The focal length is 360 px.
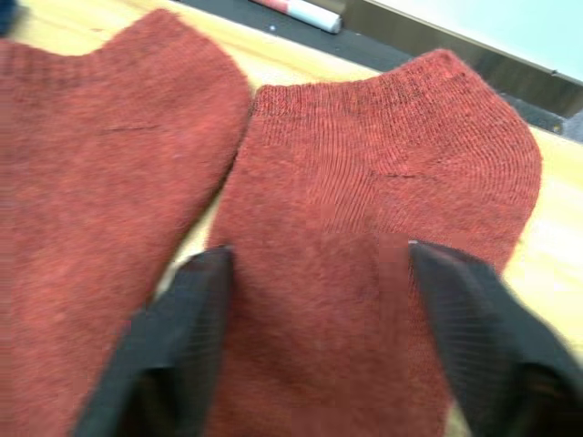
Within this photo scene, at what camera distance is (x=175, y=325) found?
0.217 ft

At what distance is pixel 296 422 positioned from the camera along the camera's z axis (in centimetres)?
8.7

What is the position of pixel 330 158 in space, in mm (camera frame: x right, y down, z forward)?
(13, -18, 117)

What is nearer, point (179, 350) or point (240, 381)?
point (179, 350)

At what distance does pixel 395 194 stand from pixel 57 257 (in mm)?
100

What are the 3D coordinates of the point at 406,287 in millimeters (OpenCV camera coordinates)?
(32, 20, 99)

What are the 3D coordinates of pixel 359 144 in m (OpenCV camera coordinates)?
(0.023, -0.024, 0.121)

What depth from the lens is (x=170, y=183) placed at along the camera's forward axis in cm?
10.8

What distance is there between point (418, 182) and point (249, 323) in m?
0.069

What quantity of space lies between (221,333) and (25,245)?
0.216ft

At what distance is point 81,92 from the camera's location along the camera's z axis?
125mm

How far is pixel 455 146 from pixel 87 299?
0.121 meters

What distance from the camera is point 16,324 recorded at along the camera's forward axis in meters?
0.092

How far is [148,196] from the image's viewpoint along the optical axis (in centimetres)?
10.5

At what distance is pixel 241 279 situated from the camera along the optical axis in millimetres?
99

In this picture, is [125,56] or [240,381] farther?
[125,56]

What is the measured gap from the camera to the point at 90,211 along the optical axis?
10.3 centimetres

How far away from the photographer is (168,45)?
134mm

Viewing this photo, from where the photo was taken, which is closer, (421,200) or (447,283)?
(447,283)

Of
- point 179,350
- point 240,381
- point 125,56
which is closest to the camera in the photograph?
point 179,350

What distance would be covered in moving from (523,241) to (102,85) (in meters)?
0.151

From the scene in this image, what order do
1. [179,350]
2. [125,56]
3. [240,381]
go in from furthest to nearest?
[125,56]
[240,381]
[179,350]

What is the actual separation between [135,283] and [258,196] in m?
0.042
